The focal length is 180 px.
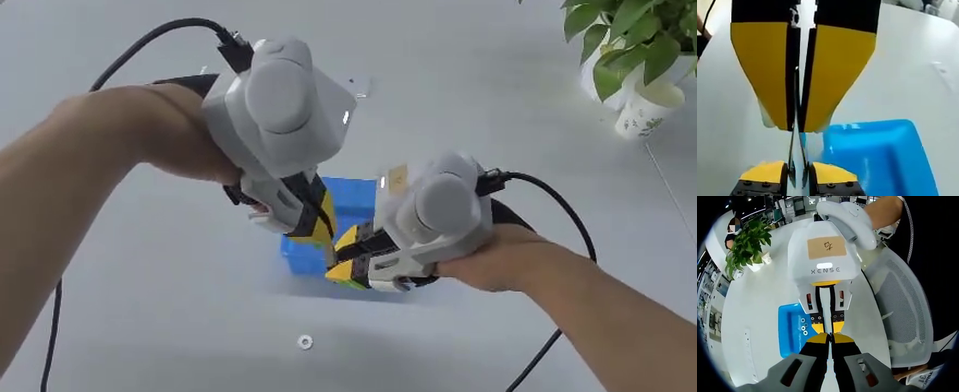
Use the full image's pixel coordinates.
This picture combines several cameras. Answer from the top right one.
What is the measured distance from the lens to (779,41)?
56 mm

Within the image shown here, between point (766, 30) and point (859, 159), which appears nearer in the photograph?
point (766, 30)

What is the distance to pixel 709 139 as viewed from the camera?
205 millimetres

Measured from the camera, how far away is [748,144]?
0.710ft

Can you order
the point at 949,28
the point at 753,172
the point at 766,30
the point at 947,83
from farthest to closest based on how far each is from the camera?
the point at 949,28, the point at 947,83, the point at 753,172, the point at 766,30

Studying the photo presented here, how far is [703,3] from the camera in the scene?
2.125 m

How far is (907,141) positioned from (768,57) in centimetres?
22.1

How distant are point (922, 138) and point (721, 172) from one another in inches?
11.87

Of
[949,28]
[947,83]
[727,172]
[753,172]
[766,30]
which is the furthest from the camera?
[949,28]

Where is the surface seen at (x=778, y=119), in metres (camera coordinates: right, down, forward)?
(-0.021, 0.009, 0.074)

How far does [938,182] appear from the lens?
22.1 cm

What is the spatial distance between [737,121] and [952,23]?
1191mm

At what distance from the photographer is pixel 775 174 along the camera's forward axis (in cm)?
8.9

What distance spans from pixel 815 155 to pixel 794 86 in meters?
0.176

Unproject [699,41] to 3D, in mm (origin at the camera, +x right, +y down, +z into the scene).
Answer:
(-612, -263, 680)

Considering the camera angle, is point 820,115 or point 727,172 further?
point 727,172

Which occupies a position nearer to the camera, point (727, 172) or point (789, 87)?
point (789, 87)

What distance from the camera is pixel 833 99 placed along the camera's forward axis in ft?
0.225

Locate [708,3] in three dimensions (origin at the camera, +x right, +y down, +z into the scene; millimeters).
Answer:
(-1880, -1514, 2157)

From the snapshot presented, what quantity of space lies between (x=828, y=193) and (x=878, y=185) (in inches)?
6.59

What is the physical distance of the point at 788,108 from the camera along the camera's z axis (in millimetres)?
72

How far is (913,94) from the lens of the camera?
34.2 cm

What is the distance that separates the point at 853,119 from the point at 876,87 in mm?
94
